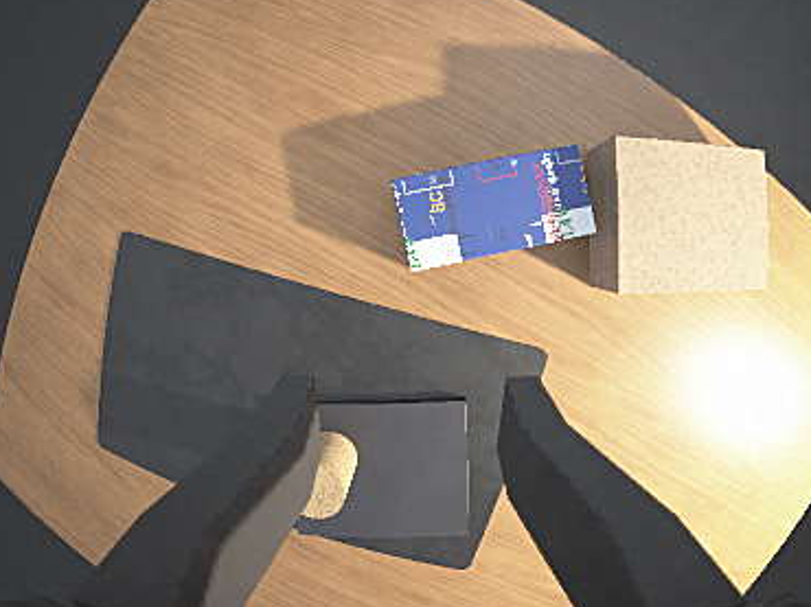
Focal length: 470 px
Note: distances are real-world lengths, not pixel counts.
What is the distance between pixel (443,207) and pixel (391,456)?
7.8 in
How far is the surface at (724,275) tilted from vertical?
90 deg
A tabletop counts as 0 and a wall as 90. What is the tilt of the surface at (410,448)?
0 deg
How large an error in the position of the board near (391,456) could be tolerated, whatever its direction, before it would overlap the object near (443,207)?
4.0 in
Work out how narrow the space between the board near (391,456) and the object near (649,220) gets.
5.2 in
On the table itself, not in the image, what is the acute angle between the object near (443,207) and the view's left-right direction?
12 deg
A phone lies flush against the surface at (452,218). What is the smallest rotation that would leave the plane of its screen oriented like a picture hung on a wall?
90 deg
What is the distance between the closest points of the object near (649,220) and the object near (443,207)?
0.3 in
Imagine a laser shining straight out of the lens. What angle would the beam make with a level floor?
82 deg
